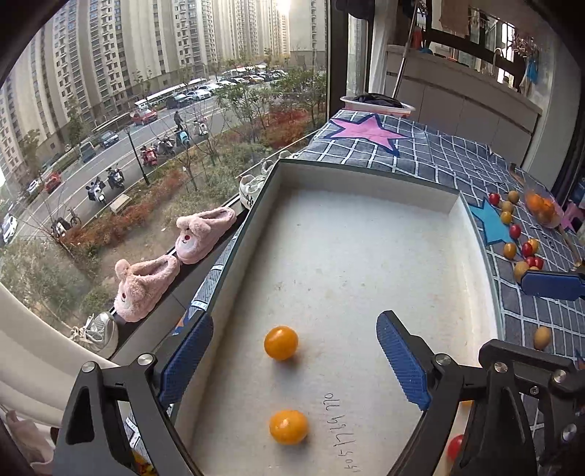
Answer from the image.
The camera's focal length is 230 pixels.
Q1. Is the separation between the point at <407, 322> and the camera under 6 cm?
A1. nope

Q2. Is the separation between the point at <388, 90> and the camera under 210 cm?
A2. yep

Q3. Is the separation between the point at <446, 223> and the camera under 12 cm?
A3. nope

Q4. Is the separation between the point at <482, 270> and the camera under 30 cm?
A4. yep

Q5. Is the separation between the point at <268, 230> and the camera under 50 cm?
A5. yep

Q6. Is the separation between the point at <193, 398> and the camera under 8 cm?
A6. nope

